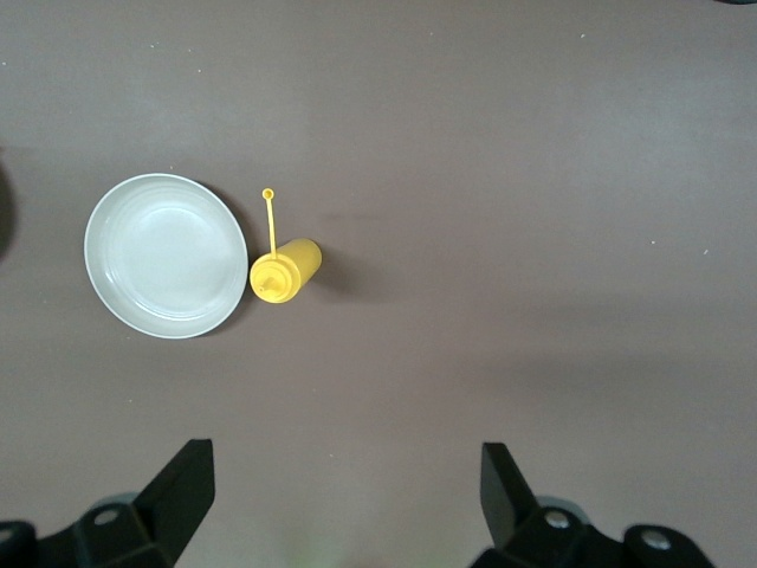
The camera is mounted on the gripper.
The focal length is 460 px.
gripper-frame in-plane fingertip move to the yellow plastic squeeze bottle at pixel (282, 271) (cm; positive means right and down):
-7.6, -4.4
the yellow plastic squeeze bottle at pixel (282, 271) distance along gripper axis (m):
0.254
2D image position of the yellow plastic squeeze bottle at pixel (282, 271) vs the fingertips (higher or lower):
higher
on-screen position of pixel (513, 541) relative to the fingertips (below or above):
below
